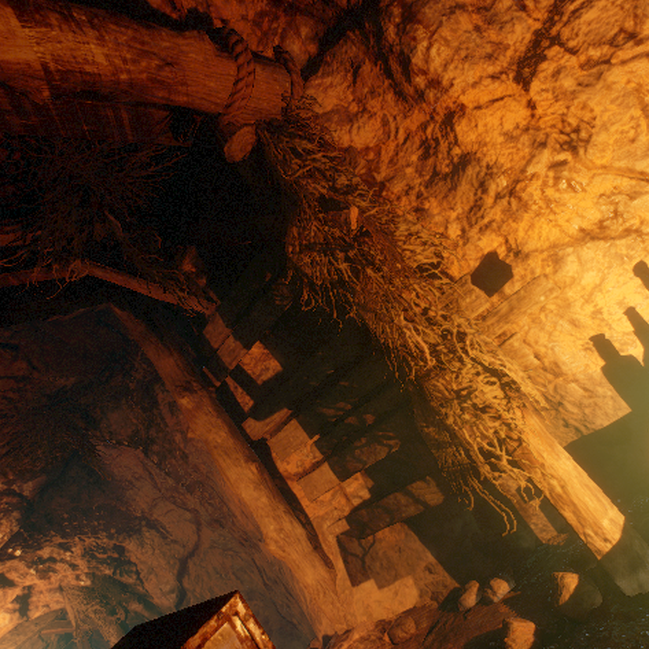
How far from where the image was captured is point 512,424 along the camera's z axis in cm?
256

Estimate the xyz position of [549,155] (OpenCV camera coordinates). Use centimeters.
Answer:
(133, -99, 256)

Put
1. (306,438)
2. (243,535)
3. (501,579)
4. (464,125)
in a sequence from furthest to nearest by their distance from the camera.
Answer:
(243,535), (306,438), (501,579), (464,125)

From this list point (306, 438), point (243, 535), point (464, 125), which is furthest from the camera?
point (243, 535)

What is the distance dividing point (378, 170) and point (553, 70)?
117cm

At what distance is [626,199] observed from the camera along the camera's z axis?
2567 mm

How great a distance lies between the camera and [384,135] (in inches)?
120

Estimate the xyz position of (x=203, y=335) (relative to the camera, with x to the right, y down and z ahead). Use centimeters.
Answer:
(-122, 12, 452)

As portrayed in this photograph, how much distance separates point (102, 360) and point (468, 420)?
506 cm

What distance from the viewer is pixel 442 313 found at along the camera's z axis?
2.73 metres

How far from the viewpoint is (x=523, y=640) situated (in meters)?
2.56

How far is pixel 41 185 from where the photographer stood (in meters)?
3.17

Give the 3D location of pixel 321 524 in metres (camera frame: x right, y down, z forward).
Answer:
(-0.02, 1.98, 4.30)

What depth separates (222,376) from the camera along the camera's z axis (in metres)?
4.54

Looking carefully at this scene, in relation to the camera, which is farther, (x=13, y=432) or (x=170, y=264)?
(x=13, y=432)

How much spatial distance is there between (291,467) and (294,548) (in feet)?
2.45

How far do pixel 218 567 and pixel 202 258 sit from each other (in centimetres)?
499

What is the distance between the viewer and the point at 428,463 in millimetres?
3854

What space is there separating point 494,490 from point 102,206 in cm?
390

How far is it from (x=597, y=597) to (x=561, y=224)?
225 centimetres

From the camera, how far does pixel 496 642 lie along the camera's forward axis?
2.87 meters

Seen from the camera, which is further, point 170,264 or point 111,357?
point 111,357

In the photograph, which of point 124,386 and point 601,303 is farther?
point 124,386
